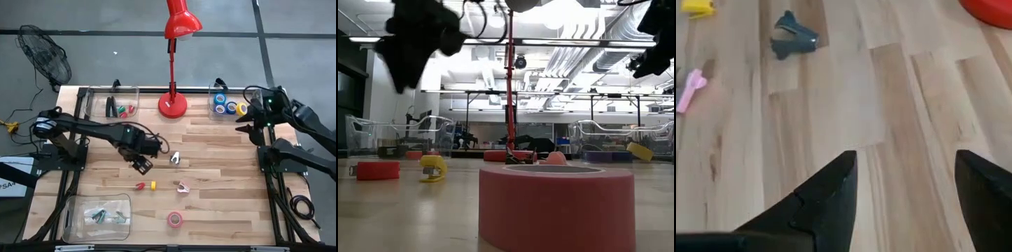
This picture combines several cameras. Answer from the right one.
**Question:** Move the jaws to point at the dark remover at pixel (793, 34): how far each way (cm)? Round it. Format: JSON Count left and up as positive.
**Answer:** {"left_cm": 12, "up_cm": 0}

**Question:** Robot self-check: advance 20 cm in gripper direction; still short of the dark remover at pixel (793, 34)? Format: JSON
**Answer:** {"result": true}

